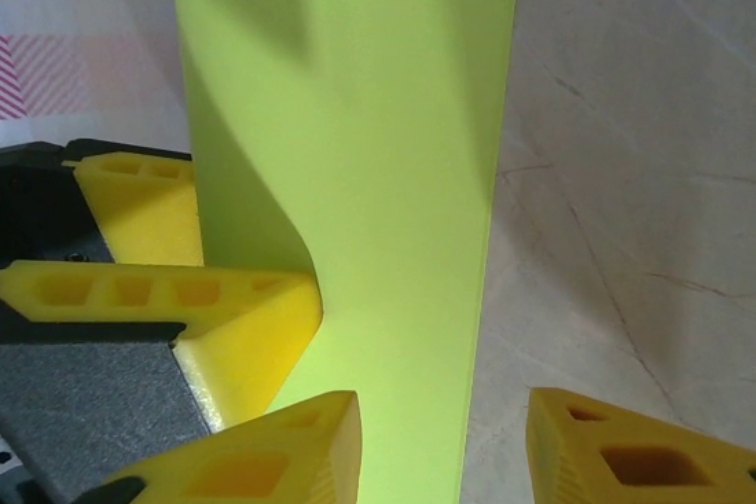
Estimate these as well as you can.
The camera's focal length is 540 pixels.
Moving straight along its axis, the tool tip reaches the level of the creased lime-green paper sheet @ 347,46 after 1.9 inches.
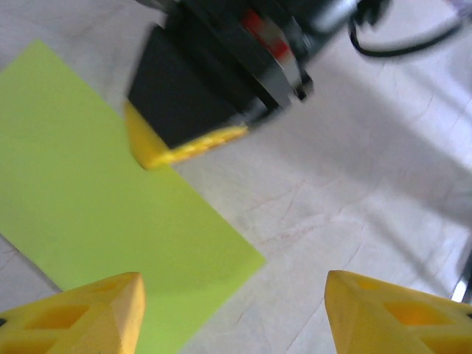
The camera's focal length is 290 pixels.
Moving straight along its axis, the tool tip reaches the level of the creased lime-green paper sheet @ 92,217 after 3.1 inches.
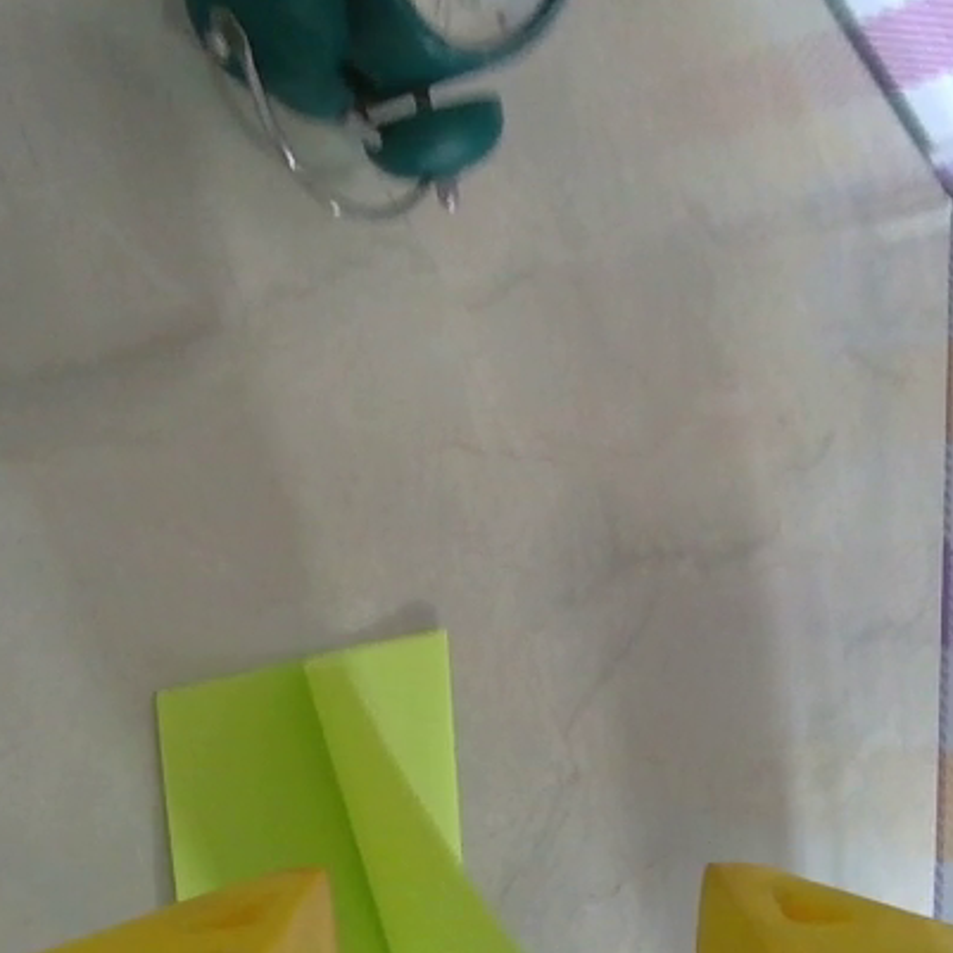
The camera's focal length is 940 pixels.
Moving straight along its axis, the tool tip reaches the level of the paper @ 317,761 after 4.9 inches.
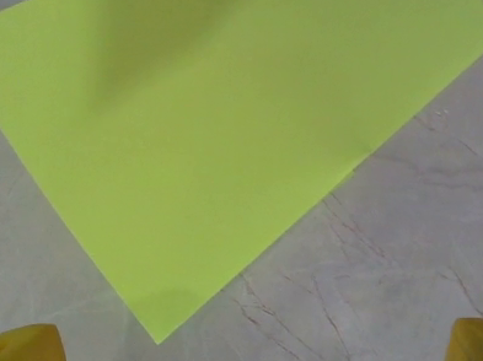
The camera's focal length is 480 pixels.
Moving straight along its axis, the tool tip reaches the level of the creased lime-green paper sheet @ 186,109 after 3.1 inches.
